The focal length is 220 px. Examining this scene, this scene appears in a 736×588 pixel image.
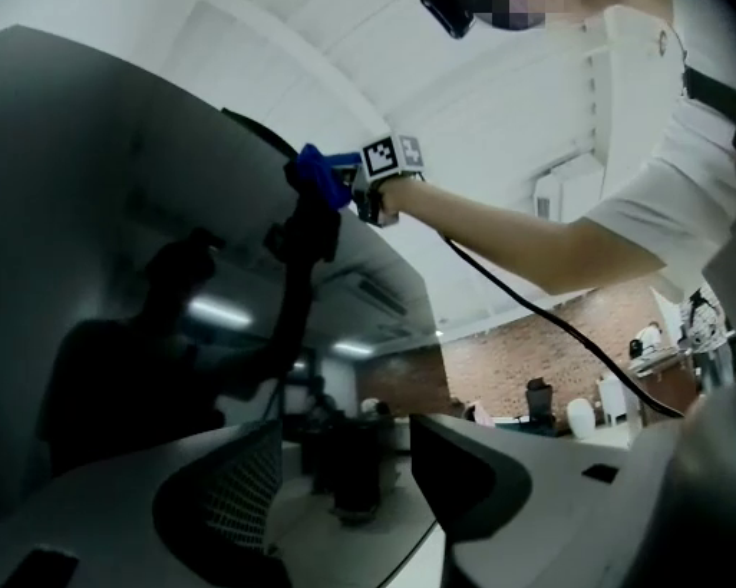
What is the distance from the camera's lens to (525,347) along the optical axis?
406.3 cm

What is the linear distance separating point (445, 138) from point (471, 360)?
451.4cm

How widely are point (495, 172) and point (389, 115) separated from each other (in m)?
1.139

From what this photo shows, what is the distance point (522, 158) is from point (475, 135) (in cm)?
58.5

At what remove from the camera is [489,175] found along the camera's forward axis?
1.795 meters

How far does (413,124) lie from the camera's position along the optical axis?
1.355 meters

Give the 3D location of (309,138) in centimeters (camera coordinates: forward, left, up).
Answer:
(133.9, 39.5, 110.9)

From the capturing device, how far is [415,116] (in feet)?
4.299

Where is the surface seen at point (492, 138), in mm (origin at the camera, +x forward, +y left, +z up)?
(1470, -1027, 1282)

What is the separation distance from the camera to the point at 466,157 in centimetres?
162.4

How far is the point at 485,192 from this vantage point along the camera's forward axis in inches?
77.55

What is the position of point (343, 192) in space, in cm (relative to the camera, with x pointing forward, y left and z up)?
(40.0, 4.5, 19.6)

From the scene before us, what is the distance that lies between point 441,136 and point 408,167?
63.29 inches

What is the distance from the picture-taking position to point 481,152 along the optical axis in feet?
5.217

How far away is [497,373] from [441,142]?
452.8 cm

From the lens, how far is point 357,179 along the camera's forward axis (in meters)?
0.364

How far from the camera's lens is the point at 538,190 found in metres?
1.680

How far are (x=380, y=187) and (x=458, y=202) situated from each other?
130mm
